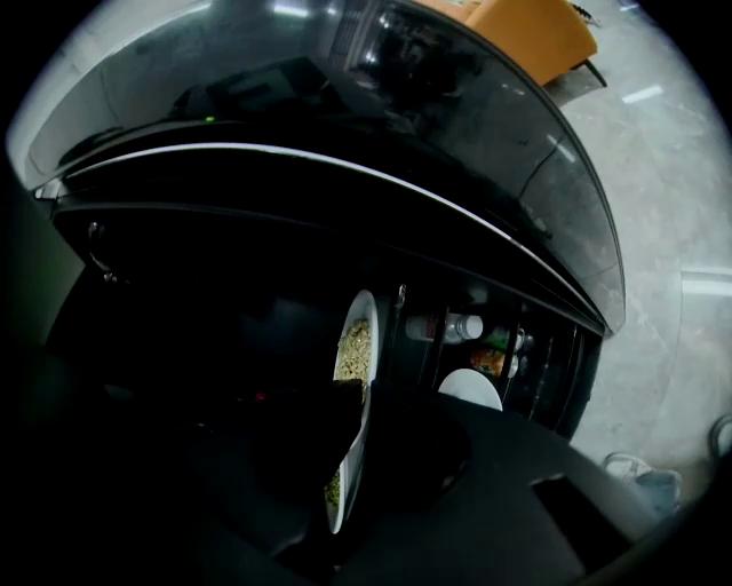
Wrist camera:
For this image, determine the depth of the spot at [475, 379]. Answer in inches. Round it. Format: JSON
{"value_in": 9}
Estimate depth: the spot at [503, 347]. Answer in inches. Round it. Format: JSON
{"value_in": 13}
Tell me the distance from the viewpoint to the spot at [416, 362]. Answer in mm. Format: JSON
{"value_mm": 401}
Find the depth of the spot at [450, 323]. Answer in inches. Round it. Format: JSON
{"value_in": 11}
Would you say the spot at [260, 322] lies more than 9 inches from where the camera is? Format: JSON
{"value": true}
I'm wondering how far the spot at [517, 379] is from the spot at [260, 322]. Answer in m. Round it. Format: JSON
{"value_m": 0.62}
